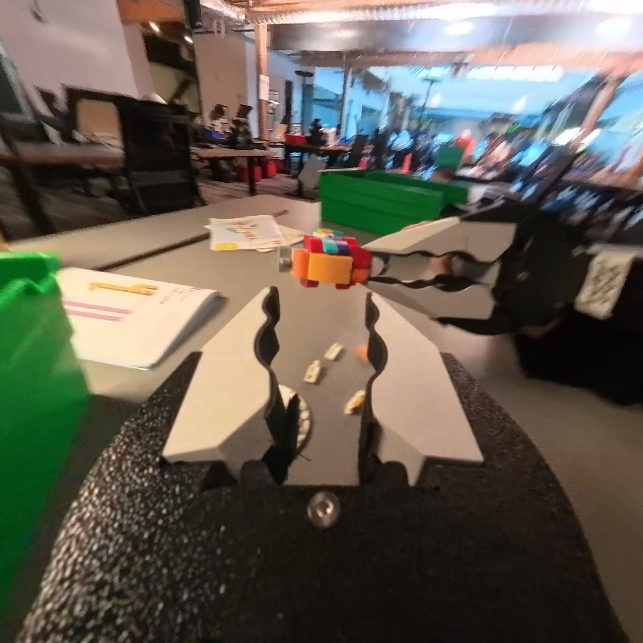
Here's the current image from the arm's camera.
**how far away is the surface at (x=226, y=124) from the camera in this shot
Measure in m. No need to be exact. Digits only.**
4.4

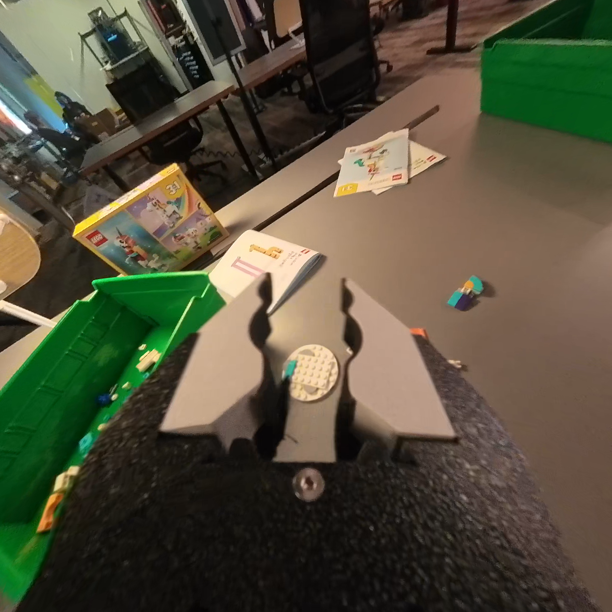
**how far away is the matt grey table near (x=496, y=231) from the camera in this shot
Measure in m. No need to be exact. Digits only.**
0.3

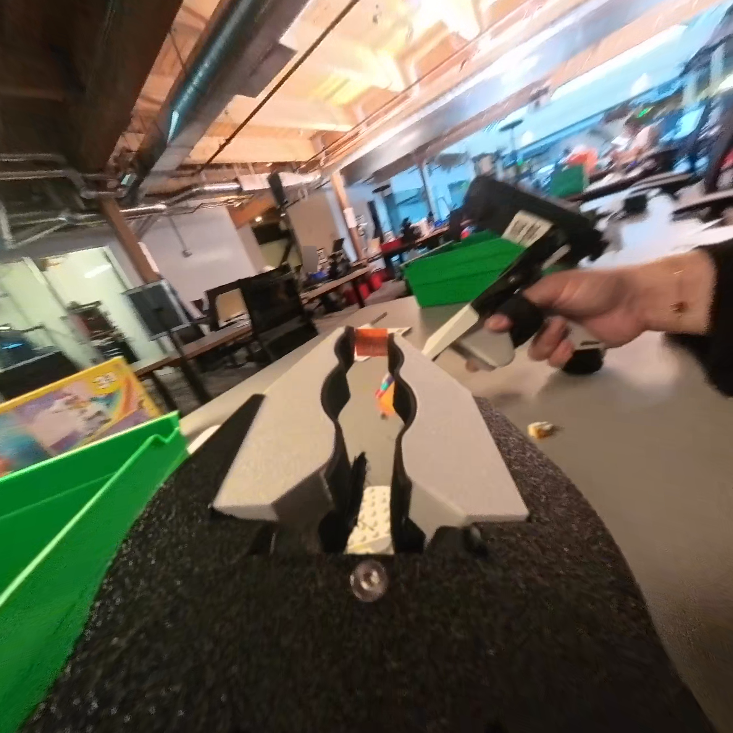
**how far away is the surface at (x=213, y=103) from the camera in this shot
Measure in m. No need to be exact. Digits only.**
2.9

